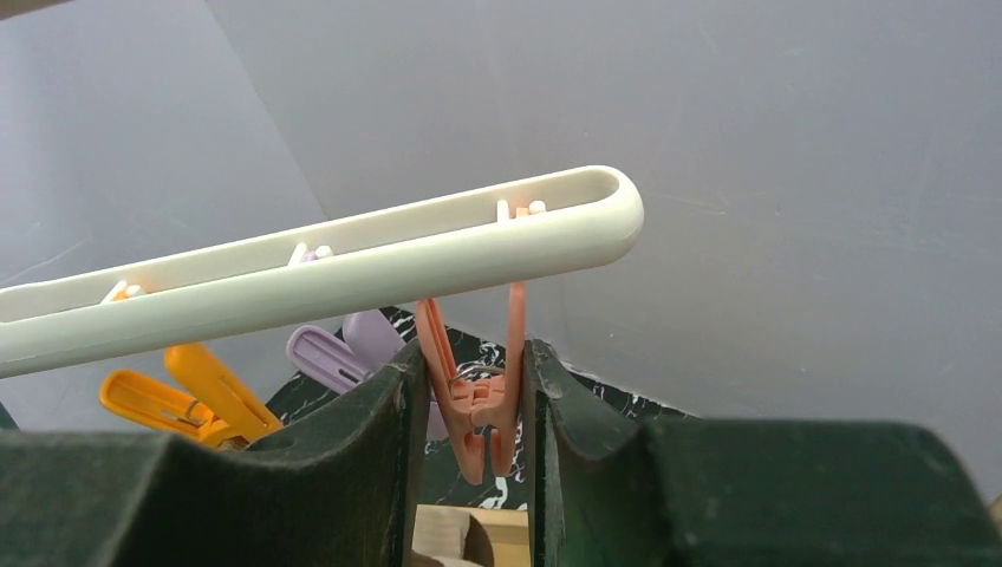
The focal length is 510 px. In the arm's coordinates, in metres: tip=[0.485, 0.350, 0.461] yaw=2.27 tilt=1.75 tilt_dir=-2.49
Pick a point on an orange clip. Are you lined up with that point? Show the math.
Orange clip: pixel (477, 404)
Spot straight below the gripper: (475, 349)
Error right in the picture ≈ -0.001 m
Error up in the picture ≈ -0.015 m
Picture right, in the arm's axes = (cos(yaw), sin(yaw)) = (cos(2.27), sin(2.27)) = (-0.644, 0.765)
Picture up, in the arm's axes = (-sin(yaw), cos(yaw)) = (-0.765, -0.644)
Move = error right × picture right + error up × picture up = -0.001 × (-0.644, 0.765) + (-0.015) × (-0.765, -0.644) = (0.012, 0.009) m
New position = tip + move = (0.485, 0.350) + (0.012, 0.009) = (0.497, 0.359) m
Distance to move = √(0.012² + 0.009²) = 0.015 m
Lined up (within 0.02 m)? 0.015 < 0.02, so yes
